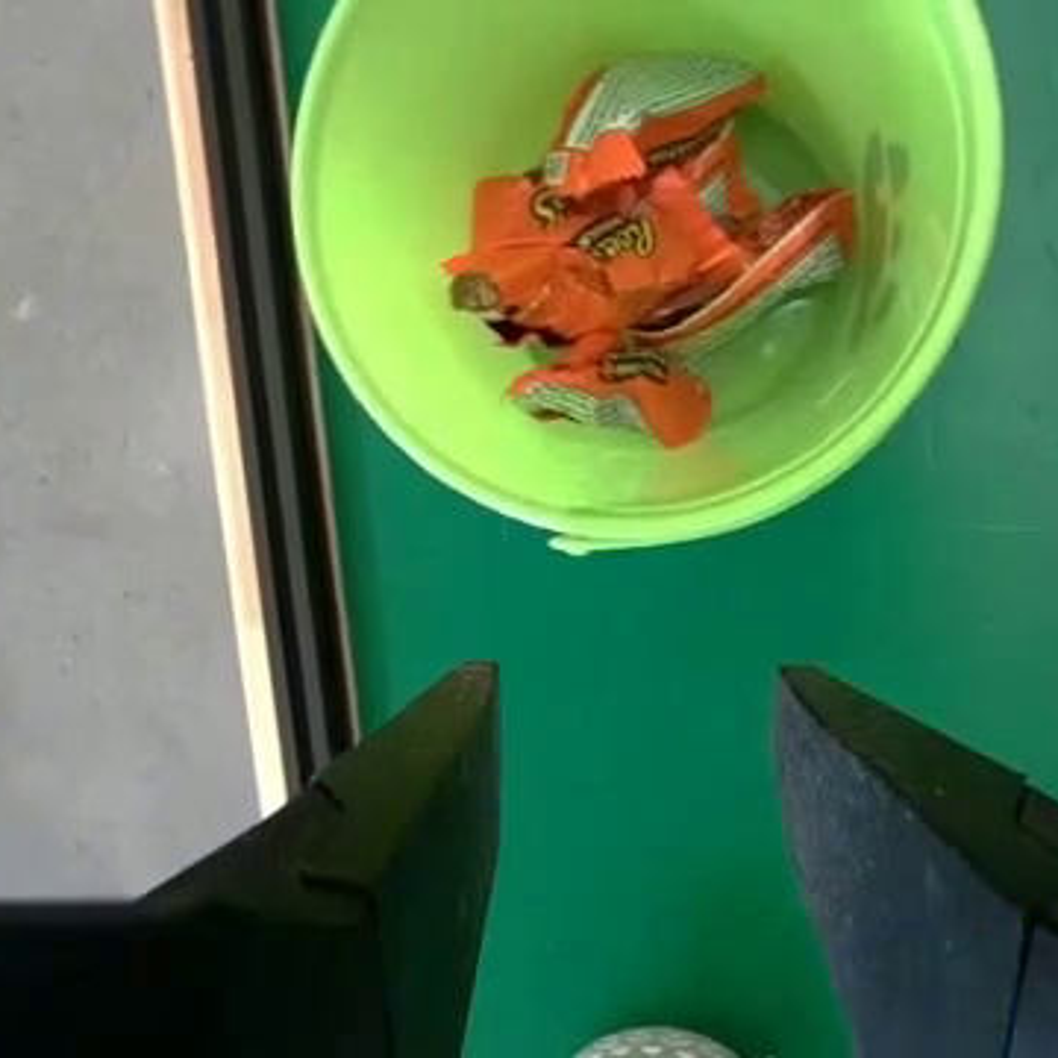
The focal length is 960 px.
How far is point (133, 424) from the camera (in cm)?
130.3
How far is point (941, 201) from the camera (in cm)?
20.4
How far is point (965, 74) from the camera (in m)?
0.183
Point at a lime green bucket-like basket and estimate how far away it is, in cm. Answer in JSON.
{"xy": [445, 74], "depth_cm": 23.5}
